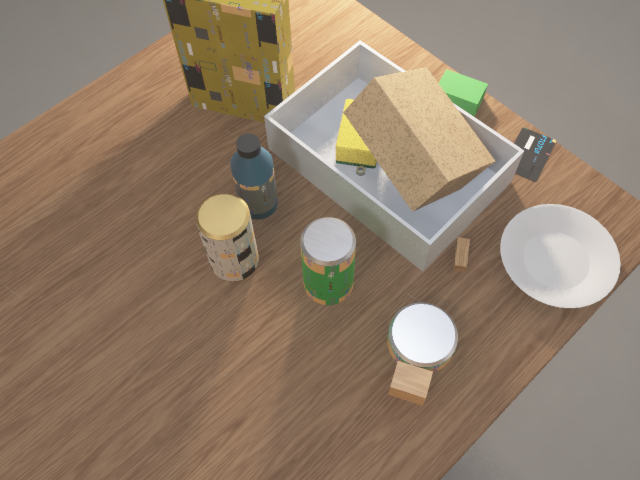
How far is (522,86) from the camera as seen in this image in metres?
1.915

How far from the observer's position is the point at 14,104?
191.2cm

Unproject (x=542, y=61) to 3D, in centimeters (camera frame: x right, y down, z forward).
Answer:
(64.7, -51.9, 196.0)

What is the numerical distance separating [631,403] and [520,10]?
121.6cm

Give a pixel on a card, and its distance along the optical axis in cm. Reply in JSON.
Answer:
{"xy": [533, 153], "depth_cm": 99.9}

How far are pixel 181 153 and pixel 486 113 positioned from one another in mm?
470

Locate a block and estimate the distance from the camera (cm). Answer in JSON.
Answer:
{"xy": [410, 383], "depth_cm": 80.1}

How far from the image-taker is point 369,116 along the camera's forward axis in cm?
88.1

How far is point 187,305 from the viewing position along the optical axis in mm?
889

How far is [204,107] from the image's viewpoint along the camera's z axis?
3.433 feet

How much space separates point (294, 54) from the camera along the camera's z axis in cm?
110.5

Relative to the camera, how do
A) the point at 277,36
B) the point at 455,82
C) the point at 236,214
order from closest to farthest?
the point at 236,214 < the point at 277,36 < the point at 455,82

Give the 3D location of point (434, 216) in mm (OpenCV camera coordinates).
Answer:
(161, -33, 946)

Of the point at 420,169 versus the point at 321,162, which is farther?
the point at 321,162

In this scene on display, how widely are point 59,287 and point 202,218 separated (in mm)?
245

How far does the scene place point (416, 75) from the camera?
3.014ft

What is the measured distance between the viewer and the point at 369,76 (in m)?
1.051

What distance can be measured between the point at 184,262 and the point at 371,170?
30.0 cm

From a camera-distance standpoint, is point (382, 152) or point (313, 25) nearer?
point (382, 152)
